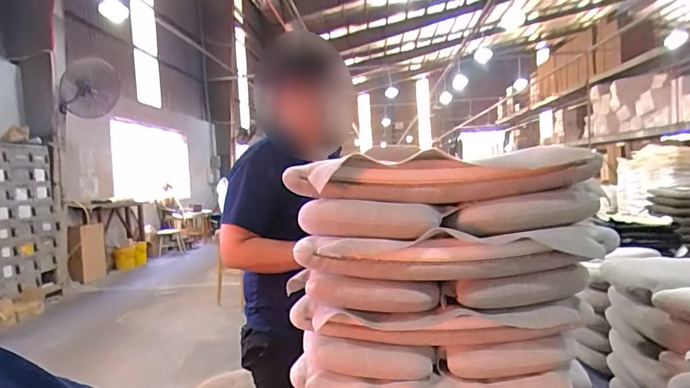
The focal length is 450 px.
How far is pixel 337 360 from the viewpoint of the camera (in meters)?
0.668

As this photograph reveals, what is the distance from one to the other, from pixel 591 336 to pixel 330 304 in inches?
33.86

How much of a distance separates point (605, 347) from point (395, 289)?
83.8 cm

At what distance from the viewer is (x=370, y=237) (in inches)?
24.02

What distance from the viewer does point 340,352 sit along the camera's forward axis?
0.669 m

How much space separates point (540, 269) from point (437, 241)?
149 mm

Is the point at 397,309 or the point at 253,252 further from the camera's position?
the point at 253,252

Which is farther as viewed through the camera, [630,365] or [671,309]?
[630,365]

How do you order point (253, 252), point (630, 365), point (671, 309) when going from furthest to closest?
point (253, 252)
point (630, 365)
point (671, 309)

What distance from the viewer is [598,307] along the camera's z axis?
1165 millimetres

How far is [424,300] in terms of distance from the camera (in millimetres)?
633

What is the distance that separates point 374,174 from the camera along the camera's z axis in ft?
2.063

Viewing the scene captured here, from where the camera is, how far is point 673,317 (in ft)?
2.687

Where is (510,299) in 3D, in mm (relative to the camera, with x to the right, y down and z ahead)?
(231, 148, 633)

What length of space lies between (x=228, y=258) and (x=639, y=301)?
3.266 feet

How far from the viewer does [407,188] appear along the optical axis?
0.626 meters

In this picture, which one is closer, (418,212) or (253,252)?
(418,212)

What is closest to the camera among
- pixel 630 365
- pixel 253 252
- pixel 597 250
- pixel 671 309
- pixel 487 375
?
pixel 597 250

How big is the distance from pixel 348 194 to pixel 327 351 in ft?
0.780

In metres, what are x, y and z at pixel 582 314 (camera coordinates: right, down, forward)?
(0.329, 0.167, 0.628)

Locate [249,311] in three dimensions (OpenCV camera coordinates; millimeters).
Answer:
(-295, 361, 1399)

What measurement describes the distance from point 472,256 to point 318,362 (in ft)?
0.916

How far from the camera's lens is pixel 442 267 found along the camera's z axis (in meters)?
0.611
